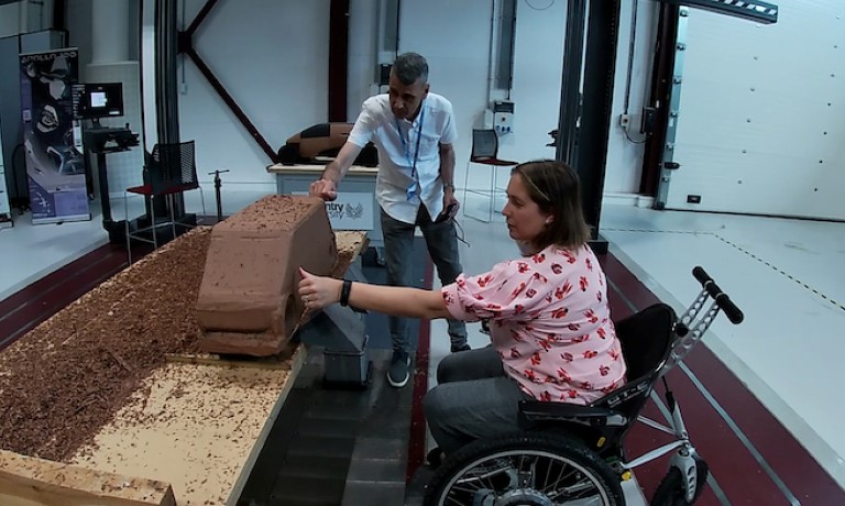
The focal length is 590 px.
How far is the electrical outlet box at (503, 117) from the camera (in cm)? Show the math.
Opposite edges: (504, 100), (503, 134)
Actual size ≈ 38.5 cm
Size in pixels = √((504 - 503)² + (134 - 100)²) = 34 px
Distance from the camera = focal length · actual size / size in pixels = 590 · 38.5 / 34 = 668.1 cm
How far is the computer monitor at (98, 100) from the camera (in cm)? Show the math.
Opposite edges: (73, 100), (123, 100)
Actual size ≈ 39.6 cm
Size in pixels = 123 - 73 = 50 px
Distance from the camera = focal length · actual size / size in pixels = 590 · 39.6 / 50 = 467.3 cm
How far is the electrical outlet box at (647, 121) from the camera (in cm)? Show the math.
Opposite edges: (650, 106), (647, 134)
Actual size ≈ 30.9 cm
Size in pixels = √((650 - 647)² + (134 - 106)²) = 28 px
Distance from the camera = focal length · actual size / size in pixels = 590 · 30.9 / 28 = 651.1 cm
